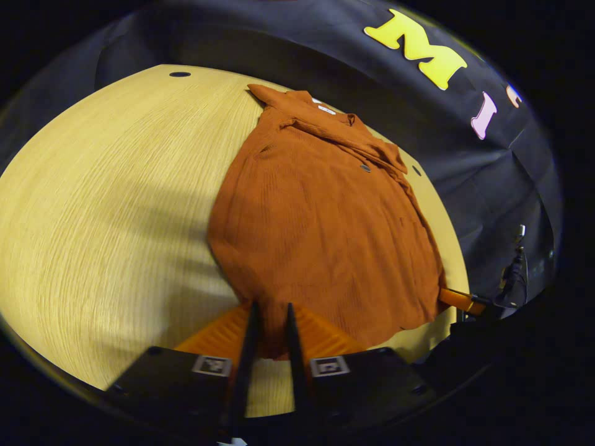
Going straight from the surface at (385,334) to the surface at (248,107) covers 441mm.
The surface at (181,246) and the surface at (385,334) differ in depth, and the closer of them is the surface at (181,246).
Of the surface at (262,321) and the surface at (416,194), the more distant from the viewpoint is the surface at (416,194).
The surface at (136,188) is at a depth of 130mm.
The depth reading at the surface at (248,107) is 297mm.
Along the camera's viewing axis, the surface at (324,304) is 162mm out.
